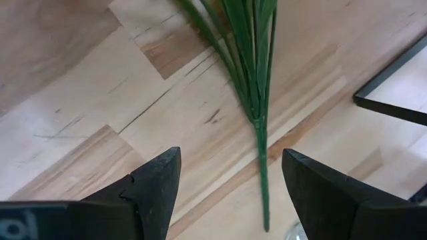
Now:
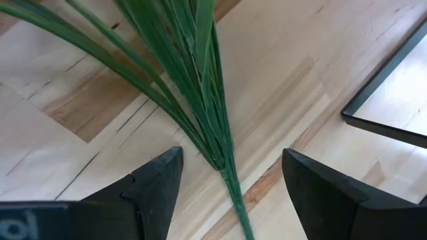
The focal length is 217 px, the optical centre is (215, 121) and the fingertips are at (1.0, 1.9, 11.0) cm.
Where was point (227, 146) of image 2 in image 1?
[265, 100]
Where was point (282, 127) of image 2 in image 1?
[304, 98]
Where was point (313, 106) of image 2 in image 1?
[332, 84]
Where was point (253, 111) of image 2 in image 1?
[285, 79]
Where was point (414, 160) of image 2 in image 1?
[409, 155]
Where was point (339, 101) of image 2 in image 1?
[353, 85]
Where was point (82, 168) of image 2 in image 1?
[156, 99]
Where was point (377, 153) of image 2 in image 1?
[380, 138]
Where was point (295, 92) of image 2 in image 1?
[319, 69]
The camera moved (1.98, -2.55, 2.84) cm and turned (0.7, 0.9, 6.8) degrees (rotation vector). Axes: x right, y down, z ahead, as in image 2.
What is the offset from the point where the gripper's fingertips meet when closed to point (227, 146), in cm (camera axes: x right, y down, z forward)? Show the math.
Match in image 1: (265, 100)
Lens distortion: small
Corrected for the turn = (265, 100) rotated by (-0.7, -0.9, -6.8) degrees = (259, 97)
Disparity in y = 97 − 146 = -49 px
Pixels from centre = 97 − 121 = -24 px
Depth = (focal length × move down − pixels from centre × move ahead) / disparity = (217 × (-2.55) − (-24) × 2.84) / (-49) = (-553.35 − (-68.16)) / (-49) = -485.19 / (-49) = 9.9 cm
Right of the camera = (x − centre x) × depth / focal length = (227 − 215) × 9.9 / 217 = 0.5 cm
Down from the camera = (y − centre y) × depth / focal length = (146 − 121) × 9.9 / 217 = 1.1 cm
Offset = (right, down, depth) − fingertips = (0.5, 1.1, 9.9) − (1.0, 1.9, 11.0) = (-0.5, -0.8, -1.1) cm
Between the fingers? maybe
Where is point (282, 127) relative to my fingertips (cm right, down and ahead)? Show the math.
Match in image 1: (304, 98)
Lens distortion: small
Corrected for the turn = (304, 98) rotated by (-0.7, -0.9, -6.8) degrees = (297, 91)
Disparity in y = 91 − 127 = -36 px
Pixels from centre = 91 − 121 = -30 px
Depth = (focal length × move down − pixels from centre × move ahead) / disparity = (217 × (-2.55) − (-30) × 2.84) / (-36) = (-553.35 − (-85.2)) / (-36) = -468.15 / (-36) = 13.0 cm
Right of the camera = (x − centre x) × depth / focal length = (282 − 215) × 13.0 / 217 = 4.0 cm
Down from the camera = (y − centre y) × depth / focal length = (127 − 121) × 13.0 / 217 = 0.4 cm
Offset = (right, down, depth) − fingertips = (4.0, 0.4, 13.0) − (1.0, 1.9, 11.0) = (3.0, -1.5, 2.0) cm
Between the fingers? no
